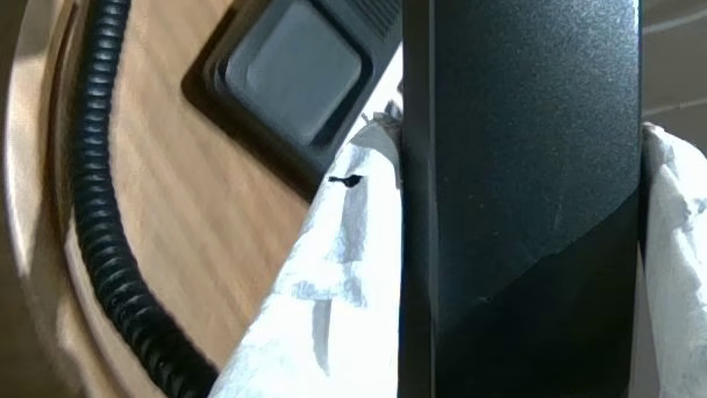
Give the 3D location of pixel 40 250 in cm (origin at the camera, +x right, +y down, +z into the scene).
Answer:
(-11.4, 1.9, 29.6)

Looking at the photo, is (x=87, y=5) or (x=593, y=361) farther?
(x=87, y=5)

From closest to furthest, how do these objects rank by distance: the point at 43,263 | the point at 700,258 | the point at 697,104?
the point at 700,258, the point at 43,263, the point at 697,104

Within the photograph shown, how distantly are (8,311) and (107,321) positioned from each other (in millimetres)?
36

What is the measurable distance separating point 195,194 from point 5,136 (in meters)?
0.080

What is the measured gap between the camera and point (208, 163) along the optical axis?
351mm

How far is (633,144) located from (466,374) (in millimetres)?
37

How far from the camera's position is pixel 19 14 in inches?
12.25

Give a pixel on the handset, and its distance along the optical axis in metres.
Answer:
[518,45], 0.093 metres

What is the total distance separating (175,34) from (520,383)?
0.287m

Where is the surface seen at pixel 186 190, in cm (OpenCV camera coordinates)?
(-7.1, -0.4, 34.3)

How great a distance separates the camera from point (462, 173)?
0.094 m

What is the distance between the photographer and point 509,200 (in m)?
0.095

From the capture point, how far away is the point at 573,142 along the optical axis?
0.094 metres

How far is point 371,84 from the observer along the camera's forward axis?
380 mm

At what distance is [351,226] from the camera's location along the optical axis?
0.085m

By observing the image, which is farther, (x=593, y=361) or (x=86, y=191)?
(x=86, y=191)

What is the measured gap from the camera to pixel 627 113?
0.309ft
